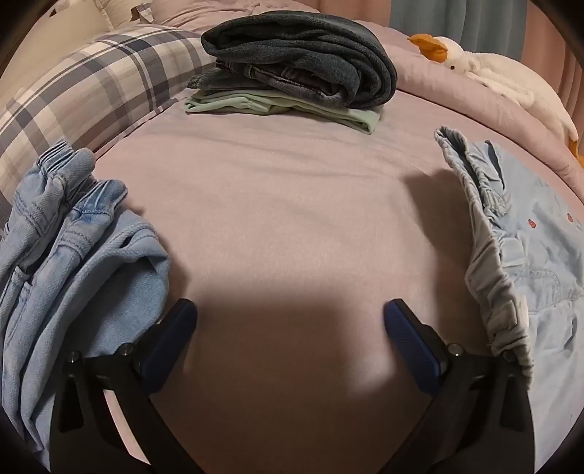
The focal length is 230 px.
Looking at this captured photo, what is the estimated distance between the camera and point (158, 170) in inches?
4.84

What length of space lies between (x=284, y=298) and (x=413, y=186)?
0.092m

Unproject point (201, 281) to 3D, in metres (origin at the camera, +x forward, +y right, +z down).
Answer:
(0.075, -0.033, 0.016)

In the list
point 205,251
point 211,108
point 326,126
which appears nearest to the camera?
point 205,251

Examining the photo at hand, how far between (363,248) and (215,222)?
0.063 m

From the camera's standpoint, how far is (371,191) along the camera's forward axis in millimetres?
104

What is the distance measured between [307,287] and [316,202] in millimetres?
42

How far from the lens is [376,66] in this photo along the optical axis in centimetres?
12.1

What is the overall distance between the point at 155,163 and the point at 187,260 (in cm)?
9.4

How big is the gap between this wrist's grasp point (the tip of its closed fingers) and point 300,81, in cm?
16.0

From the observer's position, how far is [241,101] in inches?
6.79

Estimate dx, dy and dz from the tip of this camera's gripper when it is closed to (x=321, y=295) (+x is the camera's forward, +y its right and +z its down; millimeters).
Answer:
(-59, 10, -15)

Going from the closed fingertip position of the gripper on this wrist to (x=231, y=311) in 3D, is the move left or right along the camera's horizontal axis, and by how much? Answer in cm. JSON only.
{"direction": "left", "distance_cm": 2.0}

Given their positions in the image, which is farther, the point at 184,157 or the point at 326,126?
the point at 326,126

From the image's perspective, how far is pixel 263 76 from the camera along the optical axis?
0.154 meters

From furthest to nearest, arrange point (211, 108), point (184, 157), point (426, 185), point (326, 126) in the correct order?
point (211, 108) → point (326, 126) → point (184, 157) → point (426, 185)

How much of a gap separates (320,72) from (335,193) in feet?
0.352

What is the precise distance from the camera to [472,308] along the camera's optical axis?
0.207ft

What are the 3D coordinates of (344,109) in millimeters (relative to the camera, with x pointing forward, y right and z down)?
(159, 42, -105)

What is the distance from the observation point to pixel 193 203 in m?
0.101

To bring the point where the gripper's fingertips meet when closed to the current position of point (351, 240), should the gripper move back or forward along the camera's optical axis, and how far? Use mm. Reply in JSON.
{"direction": "back", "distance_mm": 45}

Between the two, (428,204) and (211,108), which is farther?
(211,108)

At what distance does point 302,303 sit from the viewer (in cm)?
7.0

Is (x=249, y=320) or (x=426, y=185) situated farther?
(x=426, y=185)

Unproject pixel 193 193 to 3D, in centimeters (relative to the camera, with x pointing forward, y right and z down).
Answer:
(10.6, -5.2, -2.3)

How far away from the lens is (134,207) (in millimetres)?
102

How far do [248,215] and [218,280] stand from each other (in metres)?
0.032
